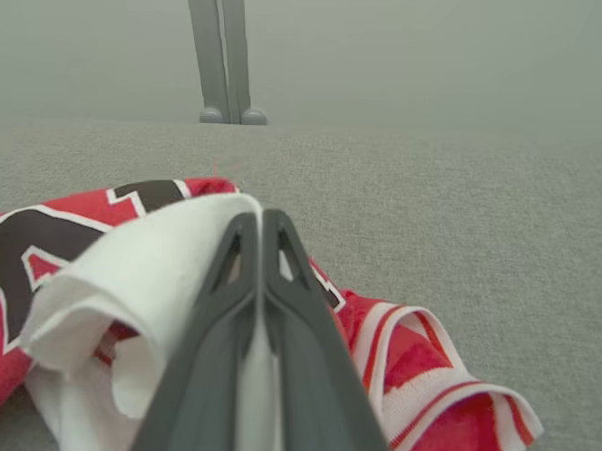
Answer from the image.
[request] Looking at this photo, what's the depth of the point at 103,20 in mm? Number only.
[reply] 601
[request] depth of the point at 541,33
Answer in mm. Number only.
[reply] 564
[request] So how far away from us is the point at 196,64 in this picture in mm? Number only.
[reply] 634
